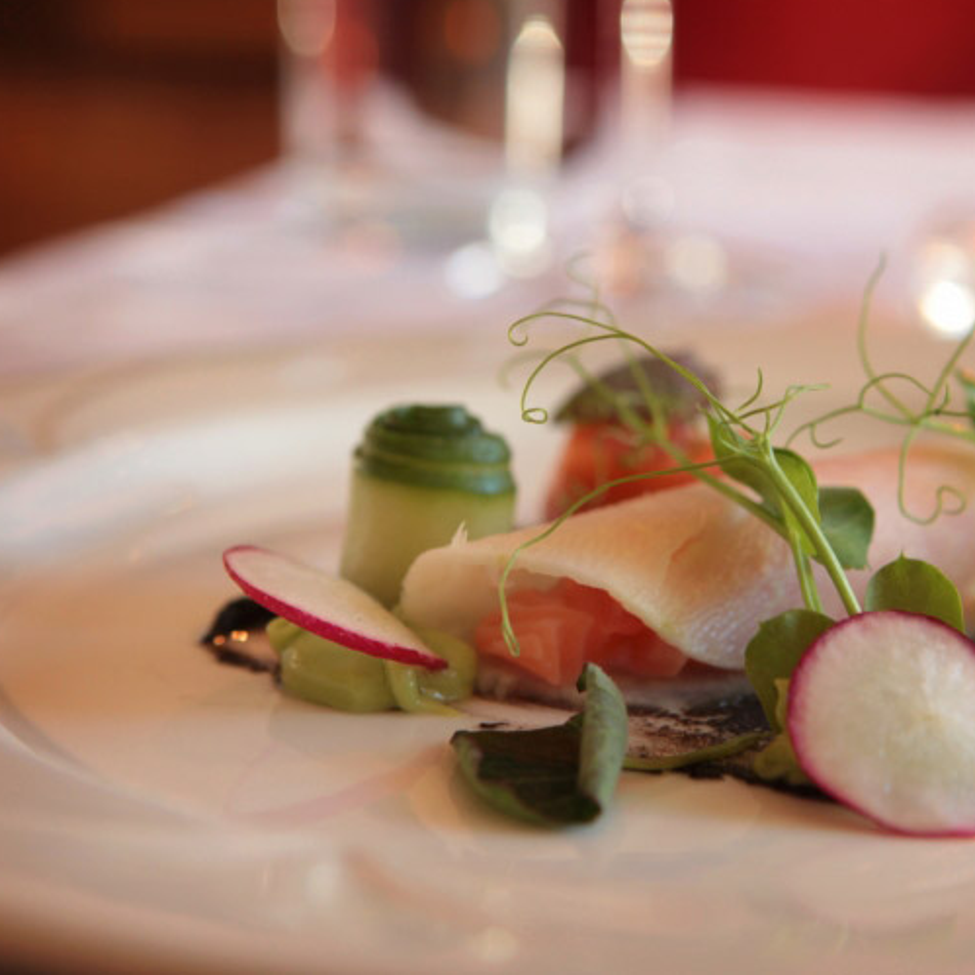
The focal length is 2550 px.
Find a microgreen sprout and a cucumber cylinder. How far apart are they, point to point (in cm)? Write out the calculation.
Microgreen sprout: at (729, 466), depth ≈ 34.4 cm
Cucumber cylinder: at (421, 491), depth ≈ 35.4 cm
Gap in the image plane ≈ 4.3 cm
Depth gap = 35.4 − 34.4 = 1.0 cm
Straight-line distance = √(gap in the image plane² + depth gap²) = √(4.3² + 1.0²) = 4.4 cm
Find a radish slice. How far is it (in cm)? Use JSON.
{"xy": [911, 725], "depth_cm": 30.4}
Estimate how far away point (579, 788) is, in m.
0.297
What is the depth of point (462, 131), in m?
0.613
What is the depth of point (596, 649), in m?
0.344
